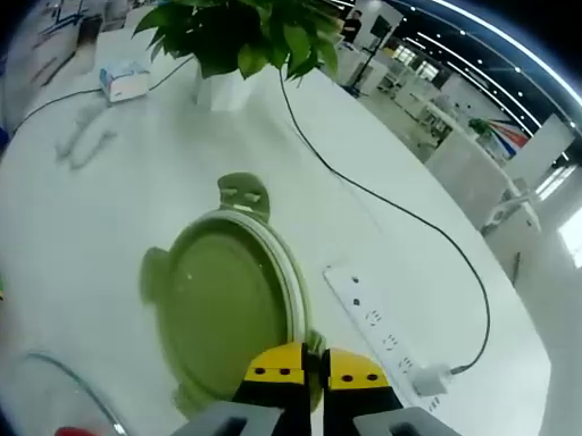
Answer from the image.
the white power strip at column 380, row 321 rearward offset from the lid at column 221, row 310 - 14.4 centimetres
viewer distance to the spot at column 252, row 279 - 14.3 centimetres
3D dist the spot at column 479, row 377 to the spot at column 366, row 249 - 33.4 centimetres
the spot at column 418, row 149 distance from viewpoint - 315.1 centimetres
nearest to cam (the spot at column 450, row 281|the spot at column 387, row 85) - the spot at column 450, row 281
